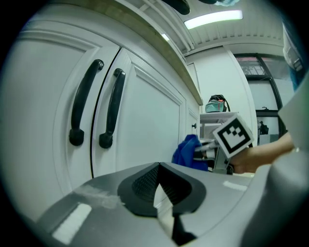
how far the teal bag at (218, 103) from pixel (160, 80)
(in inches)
About 39.4 inches.
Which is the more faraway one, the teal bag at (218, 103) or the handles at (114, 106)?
That would be the teal bag.
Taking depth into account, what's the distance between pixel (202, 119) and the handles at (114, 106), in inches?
Best guess: 37.4 inches.
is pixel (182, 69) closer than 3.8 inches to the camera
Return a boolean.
false
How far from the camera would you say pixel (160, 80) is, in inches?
6.9 inches.
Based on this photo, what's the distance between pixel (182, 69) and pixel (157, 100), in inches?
About 8.2 inches, straight-line.
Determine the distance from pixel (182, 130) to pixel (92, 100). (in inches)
Close to 10.7 inches.
